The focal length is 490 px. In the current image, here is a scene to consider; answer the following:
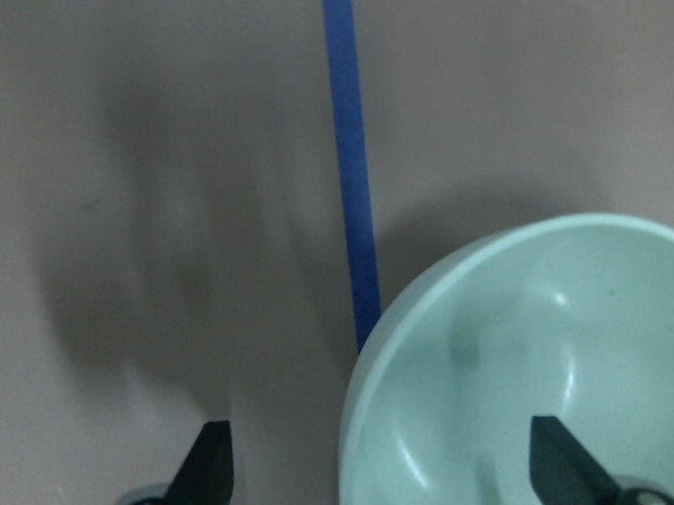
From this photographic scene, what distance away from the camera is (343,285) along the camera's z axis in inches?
6.71

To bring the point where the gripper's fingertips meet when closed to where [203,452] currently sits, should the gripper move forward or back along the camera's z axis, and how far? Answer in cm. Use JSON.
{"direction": "back", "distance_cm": 3.5}

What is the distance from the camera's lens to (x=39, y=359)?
0.151 metres

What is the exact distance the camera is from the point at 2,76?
14.0 cm

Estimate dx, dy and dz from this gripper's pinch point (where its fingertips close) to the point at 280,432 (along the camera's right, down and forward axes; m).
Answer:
(-0.033, 0.005, 0.011)

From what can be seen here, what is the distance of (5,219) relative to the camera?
14.4cm

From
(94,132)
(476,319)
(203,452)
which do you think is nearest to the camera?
(203,452)

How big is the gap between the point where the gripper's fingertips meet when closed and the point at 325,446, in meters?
0.026

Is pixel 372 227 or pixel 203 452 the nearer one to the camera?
pixel 203 452

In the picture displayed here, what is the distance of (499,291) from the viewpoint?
0.551 ft

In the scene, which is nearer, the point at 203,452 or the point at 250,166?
the point at 203,452

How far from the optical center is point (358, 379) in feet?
0.490

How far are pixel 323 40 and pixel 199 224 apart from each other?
72 millimetres

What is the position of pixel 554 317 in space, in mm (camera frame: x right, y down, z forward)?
(76, 22, 173)

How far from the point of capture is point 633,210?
19.4 centimetres

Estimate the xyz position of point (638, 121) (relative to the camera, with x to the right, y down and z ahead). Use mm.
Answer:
(116, -52, 190)

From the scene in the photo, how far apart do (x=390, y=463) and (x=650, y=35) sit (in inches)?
7.33

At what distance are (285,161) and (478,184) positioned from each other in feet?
0.231

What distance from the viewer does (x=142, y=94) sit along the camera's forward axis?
0.487 ft

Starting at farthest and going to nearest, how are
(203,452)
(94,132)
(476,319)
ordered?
(476,319) > (94,132) > (203,452)

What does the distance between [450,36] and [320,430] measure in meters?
0.146

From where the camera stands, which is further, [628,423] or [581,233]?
[628,423]

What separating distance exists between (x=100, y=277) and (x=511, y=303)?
0.447 ft

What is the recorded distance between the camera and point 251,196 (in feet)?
0.524

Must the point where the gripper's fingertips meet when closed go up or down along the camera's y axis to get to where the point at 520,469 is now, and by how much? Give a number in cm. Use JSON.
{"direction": "down", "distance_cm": 2.1}

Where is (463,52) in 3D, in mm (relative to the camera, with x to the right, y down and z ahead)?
(43, -71, 170)

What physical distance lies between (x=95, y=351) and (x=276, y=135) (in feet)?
0.296
